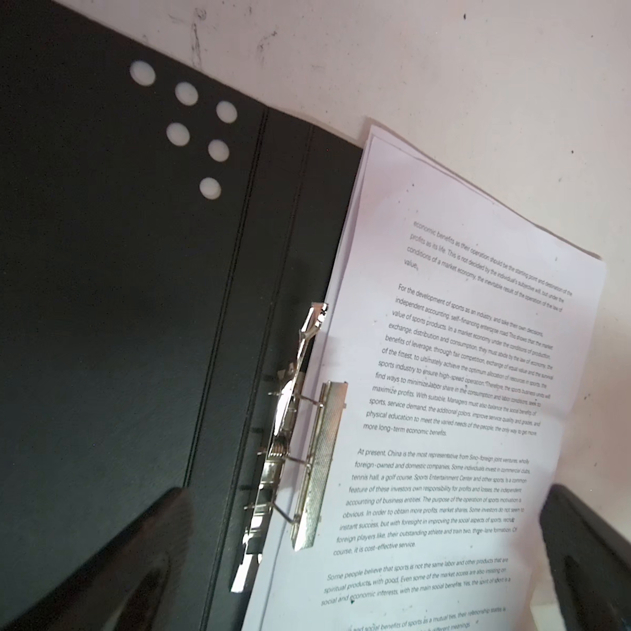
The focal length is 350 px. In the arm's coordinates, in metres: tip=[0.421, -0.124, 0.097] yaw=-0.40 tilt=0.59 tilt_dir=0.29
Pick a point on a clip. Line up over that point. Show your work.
Clip: pixel (289, 437)
Where the gripper would land: (279, 414)
Offset right in the image ≈ 0.005 m
Offset up in the image ≈ -0.012 m
Image right, in the arm's axes = (cos(yaw), sin(yaw)) = (cos(-0.40), sin(-0.40)) = (0.921, -0.389)
Image up, in the arm's axes = (-sin(yaw), cos(yaw)) = (0.389, 0.921)
Move = offset right × image right + offset up × image up = 0.005 × (0.921, -0.389) + (-0.012) × (0.389, 0.921) = (0.000, -0.013) m
New position = tip + move = (0.421, -0.124) + (0.000, -0.013) = (0.421, -0.137) m
Distance to move = √(0.000² + (-0.013)²) = 0.013 m
Lined up before moving (within 0.02 m)? 0.013 < 0.02, so yes
